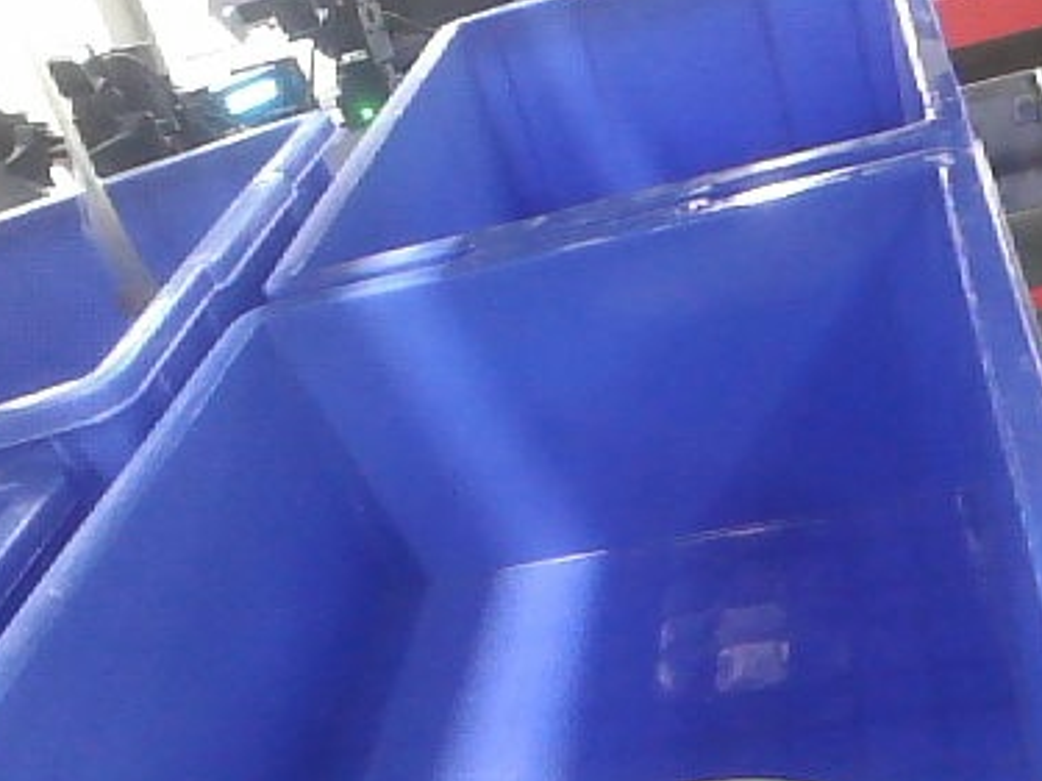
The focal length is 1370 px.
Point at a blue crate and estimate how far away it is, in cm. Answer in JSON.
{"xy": [782, 48], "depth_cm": 101.5}
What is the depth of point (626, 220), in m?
0.62
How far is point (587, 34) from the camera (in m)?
1.03
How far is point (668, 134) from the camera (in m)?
1.06
